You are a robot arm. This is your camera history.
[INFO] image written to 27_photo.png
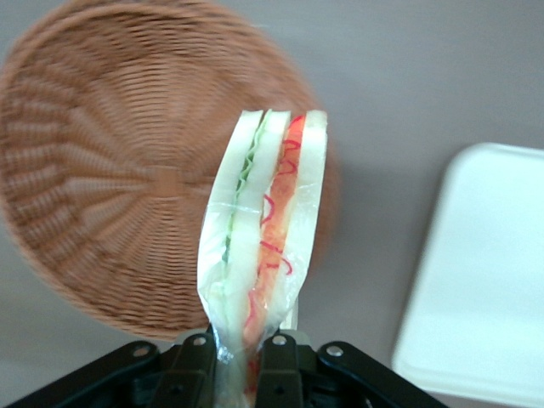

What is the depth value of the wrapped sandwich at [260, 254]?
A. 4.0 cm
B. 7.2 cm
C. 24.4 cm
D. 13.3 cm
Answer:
D
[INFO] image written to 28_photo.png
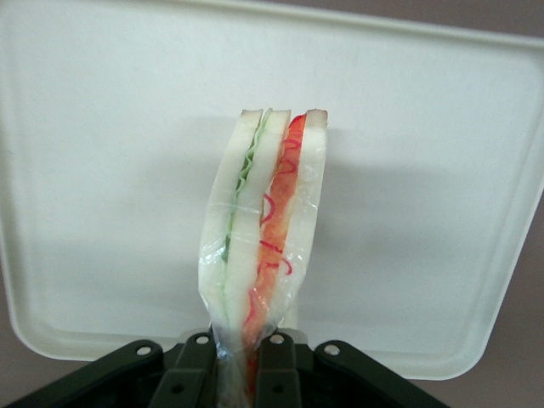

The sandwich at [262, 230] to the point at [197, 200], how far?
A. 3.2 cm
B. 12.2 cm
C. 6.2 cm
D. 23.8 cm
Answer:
B
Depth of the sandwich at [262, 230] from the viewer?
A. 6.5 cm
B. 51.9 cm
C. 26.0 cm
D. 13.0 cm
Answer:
D
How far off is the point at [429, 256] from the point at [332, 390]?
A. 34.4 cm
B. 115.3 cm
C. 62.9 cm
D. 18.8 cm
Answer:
D
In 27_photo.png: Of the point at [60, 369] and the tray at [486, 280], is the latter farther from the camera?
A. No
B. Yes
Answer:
A
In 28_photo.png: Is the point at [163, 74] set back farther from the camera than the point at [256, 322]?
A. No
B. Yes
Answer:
B
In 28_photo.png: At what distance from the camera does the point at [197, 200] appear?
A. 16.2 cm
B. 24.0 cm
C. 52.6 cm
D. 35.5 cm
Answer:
B
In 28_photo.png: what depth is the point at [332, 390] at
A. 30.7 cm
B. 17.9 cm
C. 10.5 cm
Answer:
C
